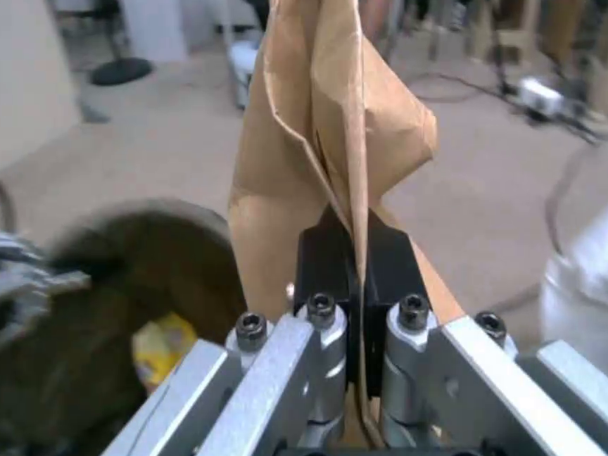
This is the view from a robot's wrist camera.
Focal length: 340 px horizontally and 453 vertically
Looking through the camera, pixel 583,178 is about 1.17 meters away.
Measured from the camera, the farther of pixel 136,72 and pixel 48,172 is pixel 136,72.
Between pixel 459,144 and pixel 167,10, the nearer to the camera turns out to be pixel 459,144.
